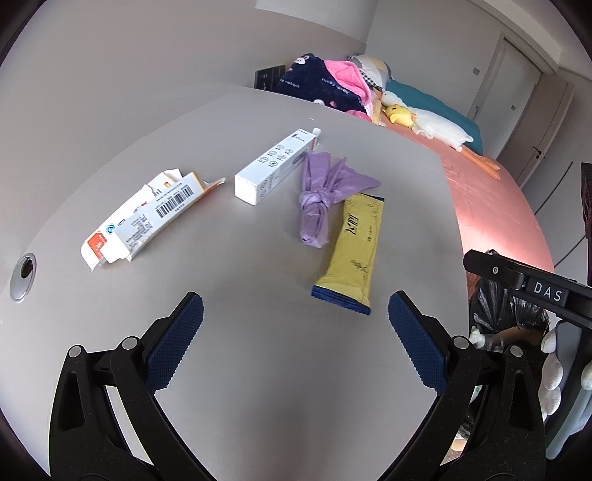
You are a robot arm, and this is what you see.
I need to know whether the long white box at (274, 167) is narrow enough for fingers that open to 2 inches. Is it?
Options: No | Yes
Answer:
Yes
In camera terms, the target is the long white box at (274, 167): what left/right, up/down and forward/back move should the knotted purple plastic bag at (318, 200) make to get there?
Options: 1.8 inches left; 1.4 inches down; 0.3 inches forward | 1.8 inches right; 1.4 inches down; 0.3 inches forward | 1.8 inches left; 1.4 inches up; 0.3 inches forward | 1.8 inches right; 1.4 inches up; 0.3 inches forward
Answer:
1.8 inches left; 1.4 inches up; 0.3 inches forward
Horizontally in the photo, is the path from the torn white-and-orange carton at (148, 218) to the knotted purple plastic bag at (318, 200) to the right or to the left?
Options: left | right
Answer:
right
